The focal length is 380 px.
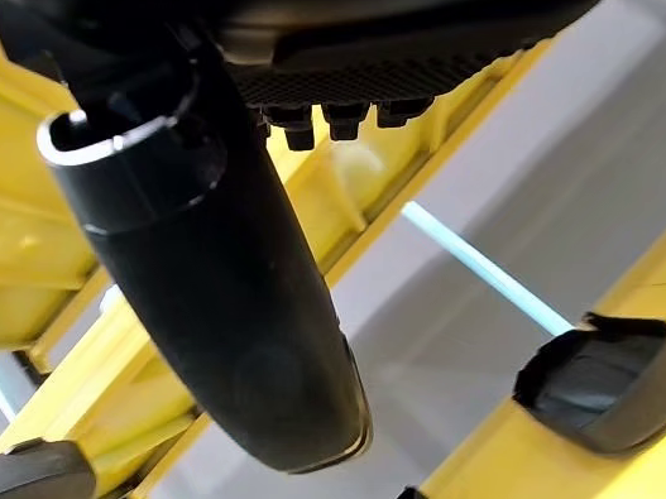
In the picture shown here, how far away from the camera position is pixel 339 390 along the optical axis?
0.08 metres

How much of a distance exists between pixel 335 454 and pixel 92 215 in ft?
0.23

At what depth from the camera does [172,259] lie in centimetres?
5.6

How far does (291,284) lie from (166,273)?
21mm

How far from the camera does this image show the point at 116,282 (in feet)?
0.20

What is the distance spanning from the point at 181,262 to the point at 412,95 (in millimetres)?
56

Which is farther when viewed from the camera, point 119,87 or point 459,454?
point 459,454

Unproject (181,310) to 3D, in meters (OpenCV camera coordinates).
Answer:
(-0.025, 0.010, 0.061)

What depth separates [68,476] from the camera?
9.36 inches

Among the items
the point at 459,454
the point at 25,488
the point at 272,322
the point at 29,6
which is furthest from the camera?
the point at 459,454

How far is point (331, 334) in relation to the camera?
0.08m

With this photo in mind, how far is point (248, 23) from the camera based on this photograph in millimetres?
55

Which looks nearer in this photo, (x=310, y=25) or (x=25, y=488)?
(x=310, y=25)

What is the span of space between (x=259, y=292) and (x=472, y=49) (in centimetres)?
5.3

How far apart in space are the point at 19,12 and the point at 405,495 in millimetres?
634

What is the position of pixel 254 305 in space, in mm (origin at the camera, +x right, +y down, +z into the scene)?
(-13, 9, 63)

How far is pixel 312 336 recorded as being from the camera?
0.07 meters

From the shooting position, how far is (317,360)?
7.5 cm

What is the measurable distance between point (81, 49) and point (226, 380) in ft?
0.19

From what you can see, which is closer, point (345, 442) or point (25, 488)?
point (345, 442)

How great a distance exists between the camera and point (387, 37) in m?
0.06

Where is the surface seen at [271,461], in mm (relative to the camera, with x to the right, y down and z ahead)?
(-14, 48, 86)

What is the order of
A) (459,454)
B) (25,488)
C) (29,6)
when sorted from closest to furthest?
(29,6) < (25,488) < (459,454)
